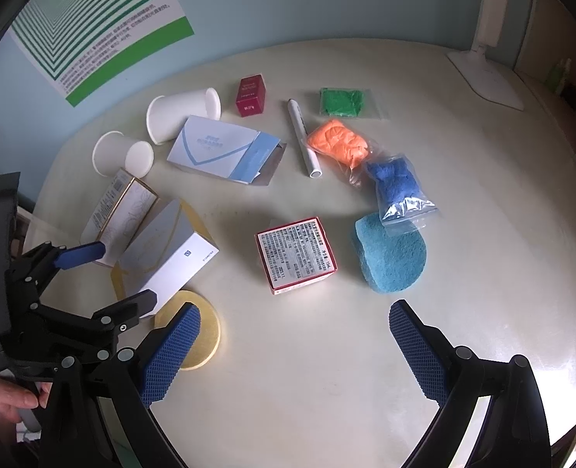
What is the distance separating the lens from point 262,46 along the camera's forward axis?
35.6 centimetres

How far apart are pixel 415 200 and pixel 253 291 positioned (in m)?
0.16

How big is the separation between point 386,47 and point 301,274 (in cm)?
40.7

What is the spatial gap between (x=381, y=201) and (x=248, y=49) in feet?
1.37

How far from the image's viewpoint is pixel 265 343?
17.9cm

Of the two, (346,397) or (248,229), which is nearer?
(346,397)

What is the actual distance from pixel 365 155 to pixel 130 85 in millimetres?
586

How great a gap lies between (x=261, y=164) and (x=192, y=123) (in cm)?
10.6

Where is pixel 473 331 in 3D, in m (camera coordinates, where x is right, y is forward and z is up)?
(0.156, 0.141, -0.082)

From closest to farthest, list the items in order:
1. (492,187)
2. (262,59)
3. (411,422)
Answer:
(411,422) → (492,187) → (262,59)

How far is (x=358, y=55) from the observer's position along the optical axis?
0.29 metres

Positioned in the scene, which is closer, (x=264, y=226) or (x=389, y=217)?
(x=389, y=217)

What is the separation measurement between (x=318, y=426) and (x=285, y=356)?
0.07m

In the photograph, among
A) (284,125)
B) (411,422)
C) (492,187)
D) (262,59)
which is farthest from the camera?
(262,59)

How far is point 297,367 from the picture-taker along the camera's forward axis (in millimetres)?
167

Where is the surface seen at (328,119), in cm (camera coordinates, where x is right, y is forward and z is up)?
(4.5, 24.4, 13.0)

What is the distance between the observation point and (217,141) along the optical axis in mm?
219

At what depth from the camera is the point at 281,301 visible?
0.19m

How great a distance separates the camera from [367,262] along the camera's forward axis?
0.15m

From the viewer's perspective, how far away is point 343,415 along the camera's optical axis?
145 millimetres

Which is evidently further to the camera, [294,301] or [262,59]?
[262,59]

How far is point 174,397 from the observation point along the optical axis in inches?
6.88

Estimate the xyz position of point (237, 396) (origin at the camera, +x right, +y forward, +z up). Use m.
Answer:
(-0.045, 0.166, -0.139)
